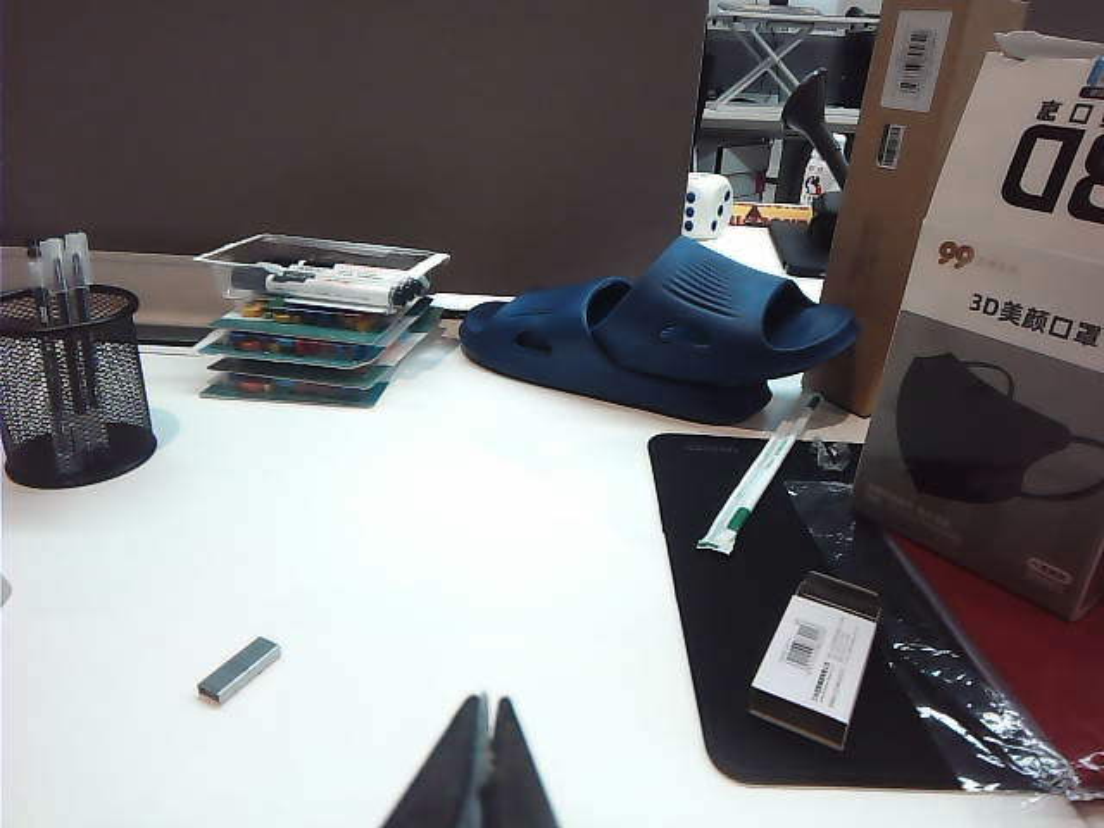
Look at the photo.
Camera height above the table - 251 mm
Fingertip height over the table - 176 mm
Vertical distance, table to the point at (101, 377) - 61 mm
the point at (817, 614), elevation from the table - 19 mm
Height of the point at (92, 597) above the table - 0 mm
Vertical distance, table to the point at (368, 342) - 38 mm
